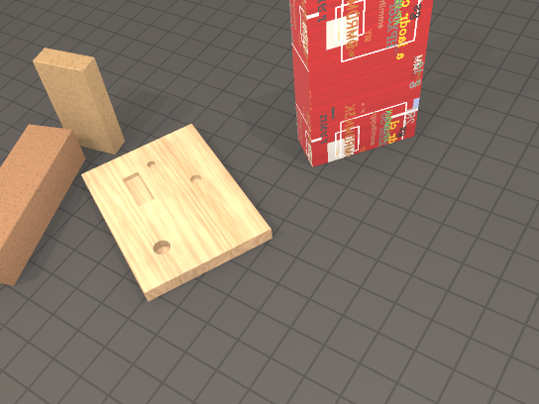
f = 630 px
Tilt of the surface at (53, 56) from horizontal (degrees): 0
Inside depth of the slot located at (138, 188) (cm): 0.4
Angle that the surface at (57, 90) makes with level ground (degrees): 90
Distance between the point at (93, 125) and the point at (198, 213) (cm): 12.3
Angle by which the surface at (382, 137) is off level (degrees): 90
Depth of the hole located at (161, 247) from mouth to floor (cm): 0.8
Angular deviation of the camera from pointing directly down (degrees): 40
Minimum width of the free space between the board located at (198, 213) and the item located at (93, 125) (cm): 1.6
